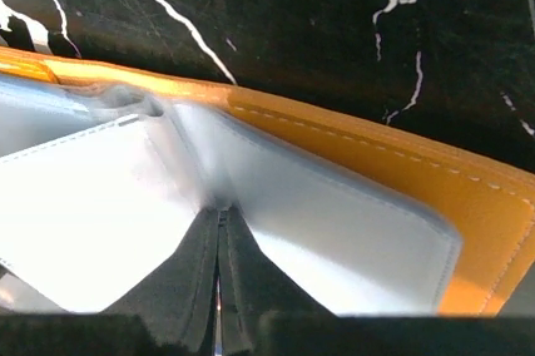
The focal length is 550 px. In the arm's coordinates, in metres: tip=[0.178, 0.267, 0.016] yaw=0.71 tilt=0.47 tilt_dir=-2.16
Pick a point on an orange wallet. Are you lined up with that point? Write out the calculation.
Orange wallet: pixel (499, 203)
Going straight down, the gripper lands at: (224, 205)
Gap right in the picture ≈ 0.052 m
Gap up in the picture ≈ 0.058 m
Picture right, in the arm's axes = (cos(yaw), sin(yaw)) = (cos(0.71), sin(0.71)) = (0.758, 0.652)
Picture up, in the arm's axes = (-sin(yaw), cos(yaw)) = (-0.652, 0.758)
Move = gap right × picture right + gap up × picture up = 0.052 × (0.758, 0.652) + 0.058 × (-0.652, 0.758) = (0.002, 0.078) m
Target = tip + move = (0.178, 0.267) + (0.002, 0.078) = (0.180, 0.345) m
Distance to move = √(0.002² + 0.078²) = 0.078 m
Lined up (within 0.02 m)? 0.078 ≥ 0.02, so no
